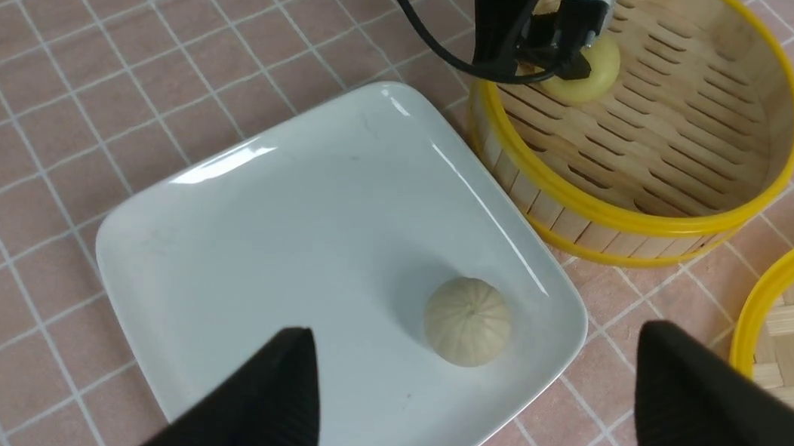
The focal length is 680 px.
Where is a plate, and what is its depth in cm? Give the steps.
Location: (310, 232)
Edge pixels: (154, 395), (521, 215)
Span in the image = √((521 - 154)² + (395 - 215)²) = 409 px
Real span ≈ 24.6 cm
Distance = focal length · real span / span in the image = 680 · 24.6 / 409 = 40.9 cm
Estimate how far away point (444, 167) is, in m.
0.482
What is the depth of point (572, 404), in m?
0.424
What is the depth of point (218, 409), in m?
0.088
